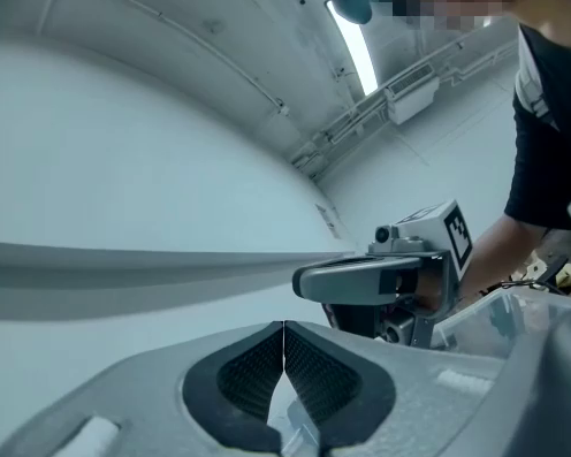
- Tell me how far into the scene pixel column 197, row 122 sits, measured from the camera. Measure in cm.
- 114.3 cm
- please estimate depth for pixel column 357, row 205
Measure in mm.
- 2858 mm
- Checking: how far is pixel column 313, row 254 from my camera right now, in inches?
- 58.2 in
